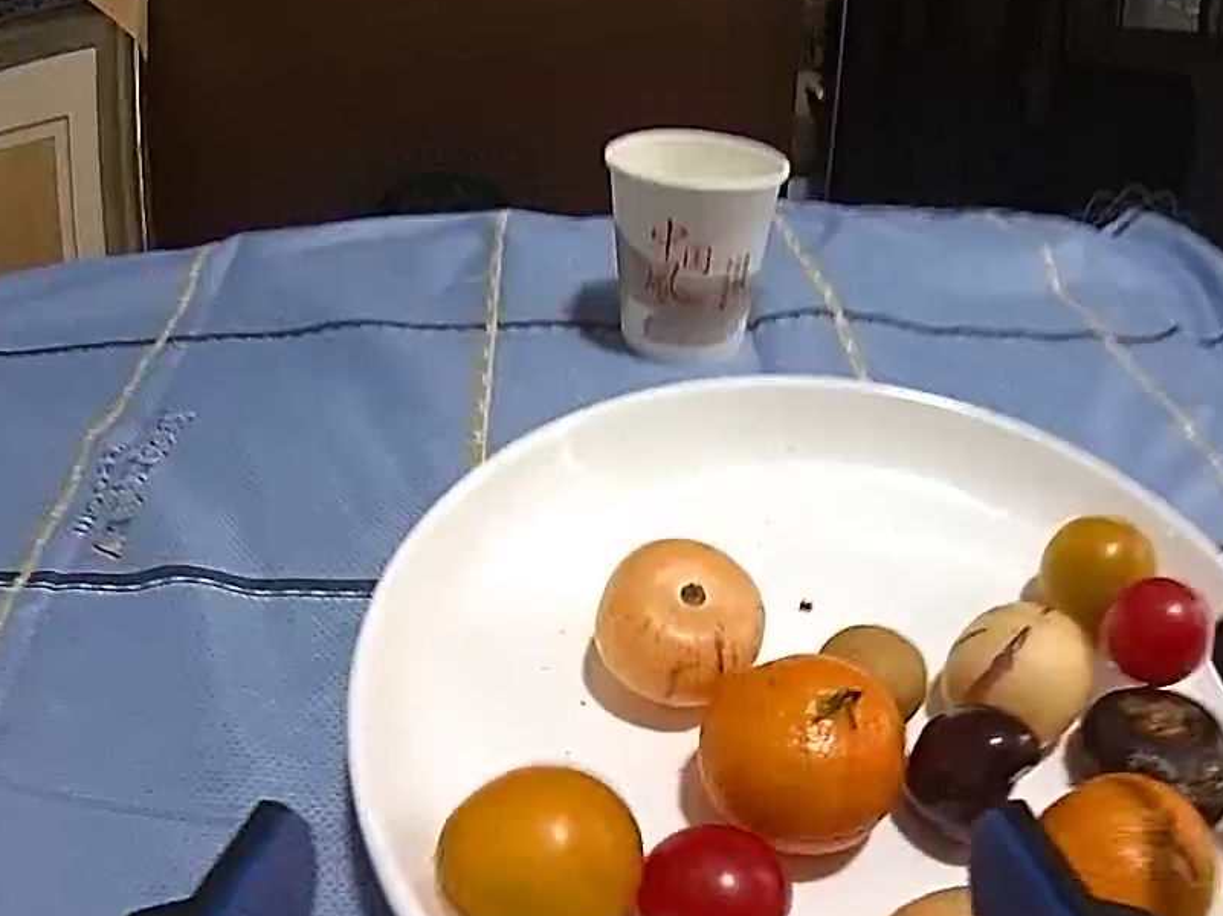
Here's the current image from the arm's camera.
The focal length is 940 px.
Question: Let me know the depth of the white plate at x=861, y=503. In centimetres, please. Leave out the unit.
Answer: 29.6

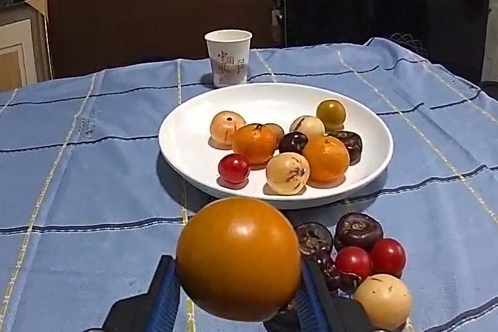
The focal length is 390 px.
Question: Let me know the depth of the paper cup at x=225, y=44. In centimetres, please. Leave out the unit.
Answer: 55.6

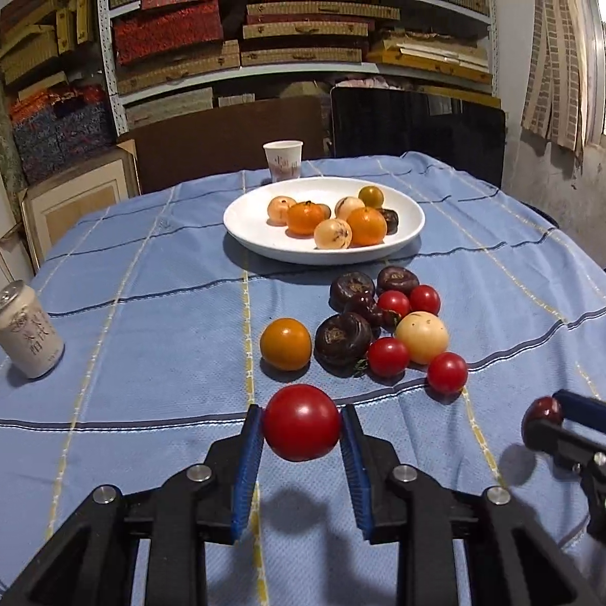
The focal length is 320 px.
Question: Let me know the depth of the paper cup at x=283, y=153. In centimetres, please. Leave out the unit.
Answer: 48.5

